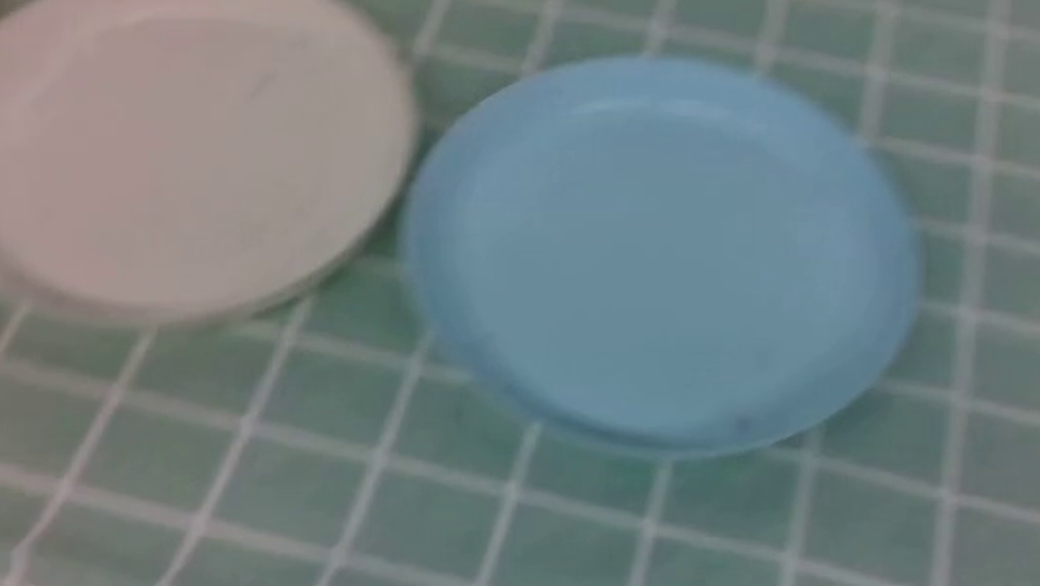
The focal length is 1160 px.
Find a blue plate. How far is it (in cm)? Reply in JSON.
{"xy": [662, 250], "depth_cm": 45.6}
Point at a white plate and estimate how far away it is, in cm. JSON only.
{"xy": [186, 130], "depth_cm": 46.9}
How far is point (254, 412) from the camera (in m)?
0.41
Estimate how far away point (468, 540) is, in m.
0.39
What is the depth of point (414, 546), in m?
0.39
